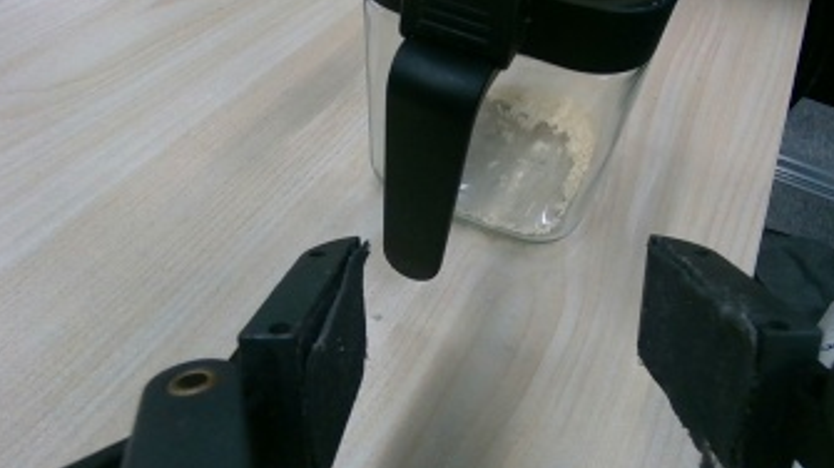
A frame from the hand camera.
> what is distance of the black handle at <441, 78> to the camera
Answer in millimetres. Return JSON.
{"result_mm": 104}
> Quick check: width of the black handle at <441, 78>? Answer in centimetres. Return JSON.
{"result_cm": 1.7}
